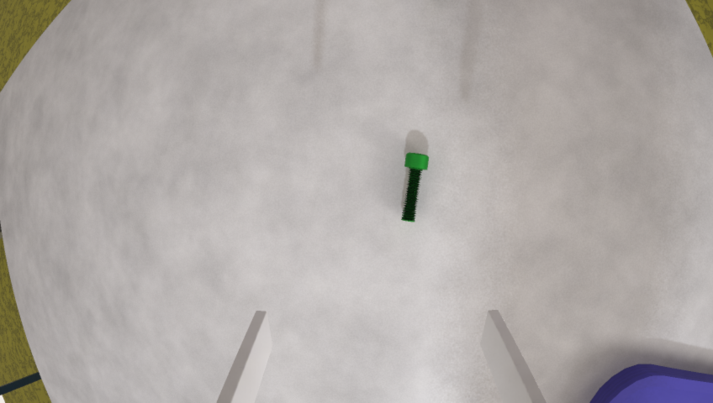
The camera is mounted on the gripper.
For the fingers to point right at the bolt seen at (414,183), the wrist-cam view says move up.
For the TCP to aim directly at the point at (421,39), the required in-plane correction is 2.9 centimetres to the right and 10.2 centimetres up.
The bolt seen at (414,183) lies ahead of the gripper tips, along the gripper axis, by 9.0 centimetres.
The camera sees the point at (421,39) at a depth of 18.8 centimetres.
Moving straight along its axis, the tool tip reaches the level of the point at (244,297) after 10.0 centimetres.
